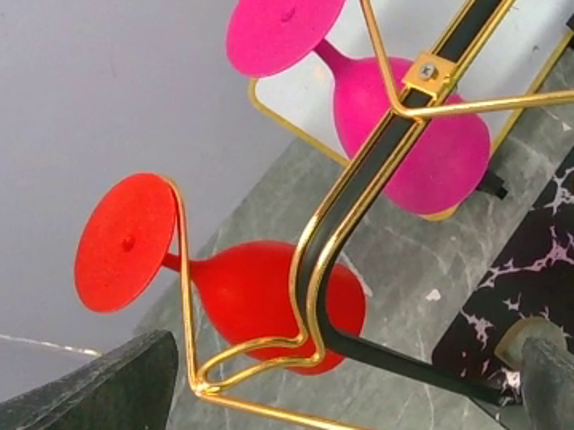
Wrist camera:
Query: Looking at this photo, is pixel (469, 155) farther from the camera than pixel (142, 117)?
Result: No.
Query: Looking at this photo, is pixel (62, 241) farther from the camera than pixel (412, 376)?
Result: Yes.
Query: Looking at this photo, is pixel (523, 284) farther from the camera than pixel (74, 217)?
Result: No.
